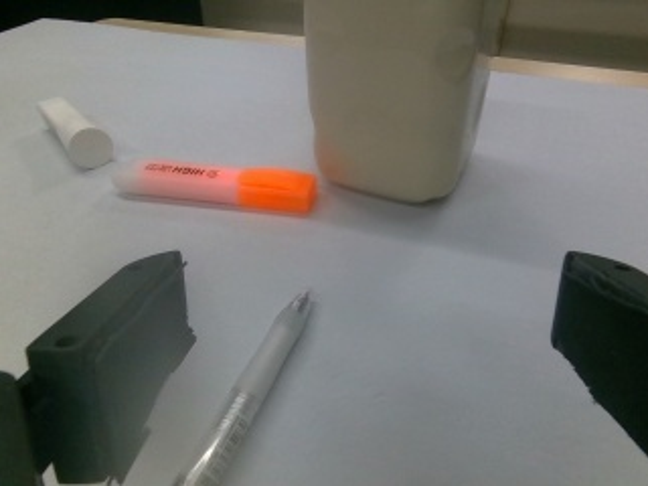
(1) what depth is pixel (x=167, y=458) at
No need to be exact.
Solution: 6 inches
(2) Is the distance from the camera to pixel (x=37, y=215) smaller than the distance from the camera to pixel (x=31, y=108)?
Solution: yes
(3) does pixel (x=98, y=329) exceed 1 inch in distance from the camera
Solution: yes
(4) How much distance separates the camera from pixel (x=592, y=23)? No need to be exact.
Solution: 49 inches
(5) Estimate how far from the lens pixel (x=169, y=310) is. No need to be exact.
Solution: 3 inches
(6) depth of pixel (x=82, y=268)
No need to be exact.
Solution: 8 inches
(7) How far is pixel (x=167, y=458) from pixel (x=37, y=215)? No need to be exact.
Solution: 7 inches
